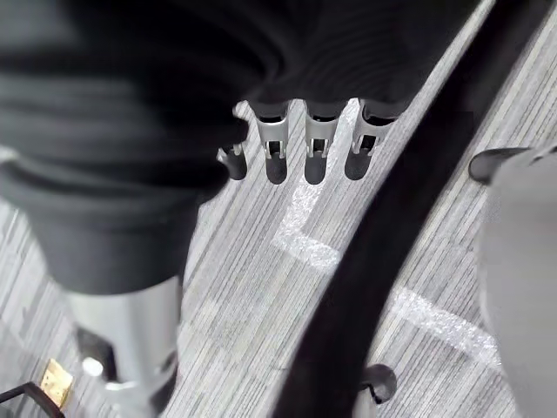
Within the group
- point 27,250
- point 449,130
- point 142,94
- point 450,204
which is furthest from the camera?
point 27,250

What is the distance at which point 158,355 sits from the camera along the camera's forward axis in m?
0.067

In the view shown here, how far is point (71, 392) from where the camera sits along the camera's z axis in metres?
0.713

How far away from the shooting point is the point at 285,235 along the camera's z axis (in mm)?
583

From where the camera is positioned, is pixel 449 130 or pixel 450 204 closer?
pixel 449 130

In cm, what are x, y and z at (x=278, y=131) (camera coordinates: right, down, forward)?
(0.3, -4.5, 13.4)

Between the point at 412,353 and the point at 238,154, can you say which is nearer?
the point at 238,154

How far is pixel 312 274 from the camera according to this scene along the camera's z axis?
22.14 inches

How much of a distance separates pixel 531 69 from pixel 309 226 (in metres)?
0.495

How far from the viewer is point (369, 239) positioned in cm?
11.9

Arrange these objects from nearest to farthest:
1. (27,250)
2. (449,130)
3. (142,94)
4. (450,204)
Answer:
(142,94), (449,130), (450,204), (27,250)

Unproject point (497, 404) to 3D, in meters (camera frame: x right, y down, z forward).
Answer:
(0.410, 0.336, 0.465)

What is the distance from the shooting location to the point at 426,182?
11.5 cm

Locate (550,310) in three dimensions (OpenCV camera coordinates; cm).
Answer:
(15.5, 5.1, 14.3)

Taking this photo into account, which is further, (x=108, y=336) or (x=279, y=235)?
(x=279, y=235)

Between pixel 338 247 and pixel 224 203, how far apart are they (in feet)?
0.910

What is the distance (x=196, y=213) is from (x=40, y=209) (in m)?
0.029

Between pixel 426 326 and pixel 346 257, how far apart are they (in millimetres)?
488

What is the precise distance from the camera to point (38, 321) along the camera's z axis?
75.3 centimetres

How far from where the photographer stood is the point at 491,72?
135mm

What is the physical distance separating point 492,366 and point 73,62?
2.219 ft

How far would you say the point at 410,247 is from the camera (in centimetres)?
12.8

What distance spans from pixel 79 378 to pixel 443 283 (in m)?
0.925
